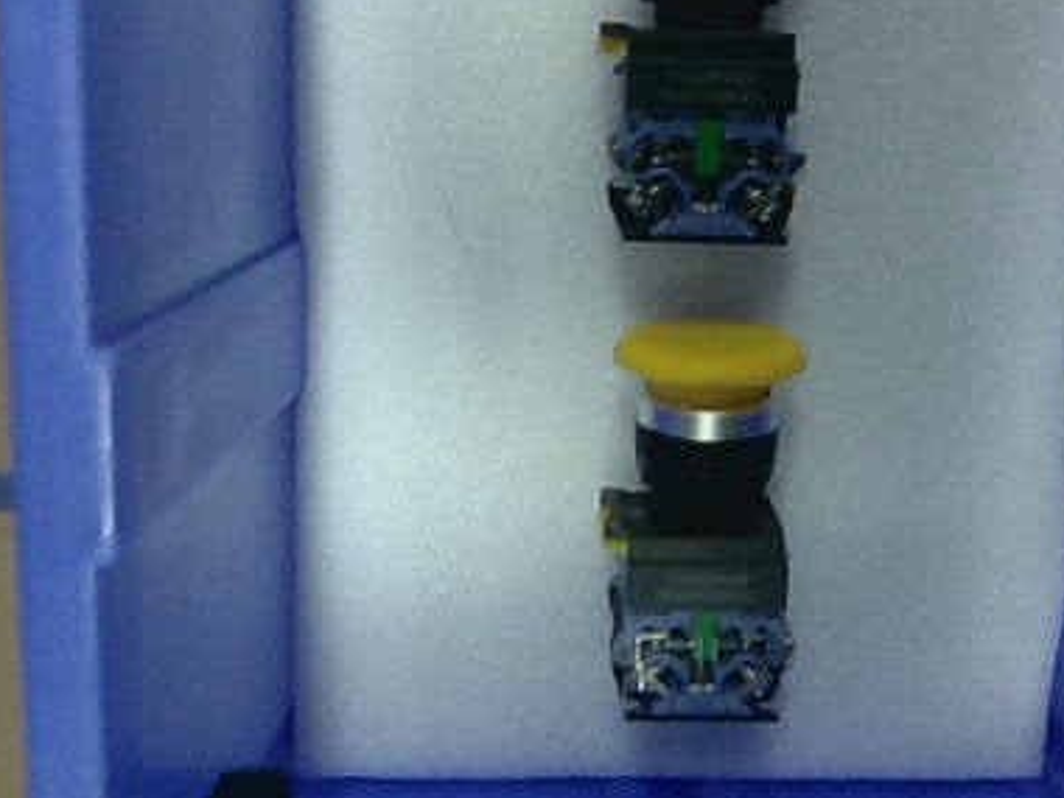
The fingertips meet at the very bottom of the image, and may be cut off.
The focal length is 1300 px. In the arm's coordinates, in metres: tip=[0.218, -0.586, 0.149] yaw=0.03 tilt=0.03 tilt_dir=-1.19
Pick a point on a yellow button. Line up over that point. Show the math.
Yellow button: pixel (698, 365)
Spot straight below the gripper: (659, 549)
Error right in the picture ≈ 0.008 m
Error up in the picture ≈ 0.037 m
Picture right, in the arm's axes = (cos(yaw), sin(yaw)) = (cos(0.03), sin(0.03)) = (1.000, 0.030)
Picture up, in the arm's axes = (-sin(yaw), cos(yaw)) = (-0.030, 1.000)
Move = error right * picture right + error up * picture up = 0.008 * (1.000, 0.030) + 0.037 * (-0.030, 1.000) = (0.007, 0.037) m
Goal = tip + move = (0.218, -0.586) + (0.007, 0.037) = (0.225, -0.549) m
Distance to move = sqrt(0.007^2 + 0.037^2) = 0.038 m
Lined up to begin with (within 0.02 m)? 0.038 >= 0.02, so no
